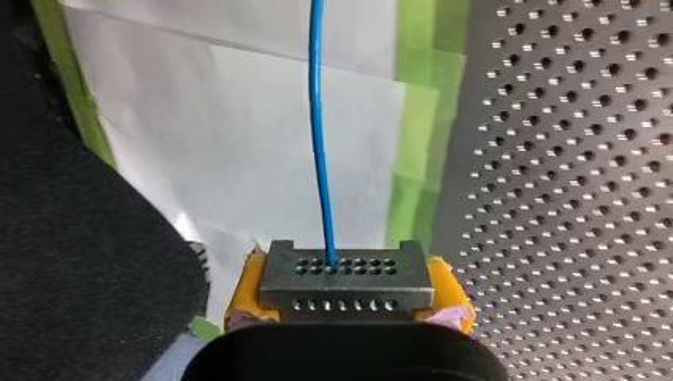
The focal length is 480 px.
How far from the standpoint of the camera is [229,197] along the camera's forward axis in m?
0.547

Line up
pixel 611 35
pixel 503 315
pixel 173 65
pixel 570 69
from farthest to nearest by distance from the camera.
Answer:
pixel 173 65
pixel 503 315
pixel 570 69
pixel 611 35

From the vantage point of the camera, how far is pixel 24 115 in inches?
22.20

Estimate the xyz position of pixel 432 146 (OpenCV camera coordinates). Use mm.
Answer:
(75, -45, 379)

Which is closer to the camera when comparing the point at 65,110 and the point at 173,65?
the point at 173,65

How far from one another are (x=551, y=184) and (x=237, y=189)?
32.5 centimetres

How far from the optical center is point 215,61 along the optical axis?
443 mm

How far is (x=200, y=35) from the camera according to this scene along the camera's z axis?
1.428 ft

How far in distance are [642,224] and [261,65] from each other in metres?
0.323

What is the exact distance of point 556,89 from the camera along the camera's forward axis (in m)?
0.316

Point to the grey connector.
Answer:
(345, 278)

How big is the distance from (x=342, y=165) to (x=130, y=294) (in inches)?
12.83

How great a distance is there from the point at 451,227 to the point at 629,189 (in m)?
0.134

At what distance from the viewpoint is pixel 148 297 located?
59.6 centimetres

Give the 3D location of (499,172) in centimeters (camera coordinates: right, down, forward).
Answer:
(12.2, -2.4, 36.4)

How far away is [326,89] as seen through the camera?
0.399m

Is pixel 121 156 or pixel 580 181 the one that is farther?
pixel 121 156

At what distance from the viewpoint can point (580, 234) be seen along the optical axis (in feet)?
1.188
